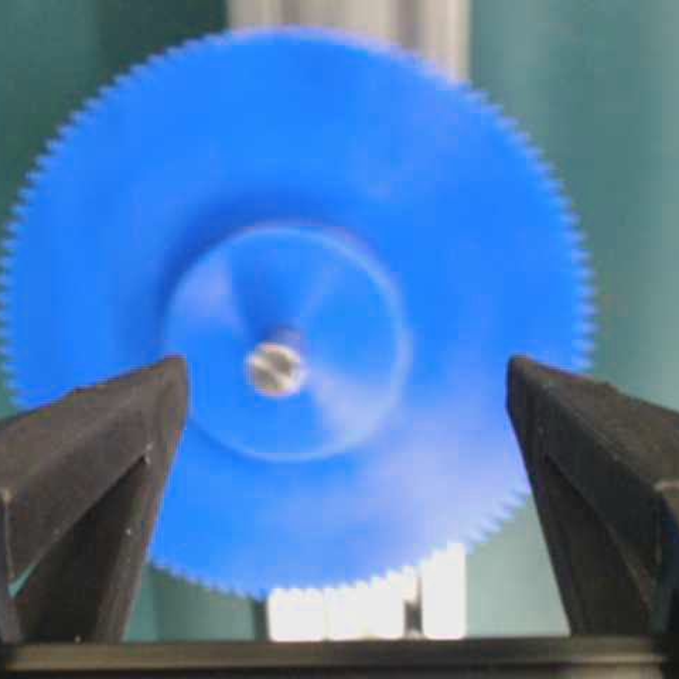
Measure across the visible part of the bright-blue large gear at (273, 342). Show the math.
True size ≈ 15.3 cm
Edge pixels: (159, 566), (419, 58)
Size in the image = sqrt((419 - 159)^2 + (566 - 58)^2) = 571 px
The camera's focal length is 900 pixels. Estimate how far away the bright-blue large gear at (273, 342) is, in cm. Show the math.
Distance from the camera = focal length * true size / size in the image = 900 * 15.3 / 571 = 24.1 cm
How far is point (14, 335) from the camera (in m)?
0.23
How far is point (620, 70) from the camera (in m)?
0.26
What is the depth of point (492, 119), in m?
0.22
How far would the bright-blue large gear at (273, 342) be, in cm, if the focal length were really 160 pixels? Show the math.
Distance from the camera = focal length * true size / size in the image = 160 * 15.3 / 571 = 4.3 cm
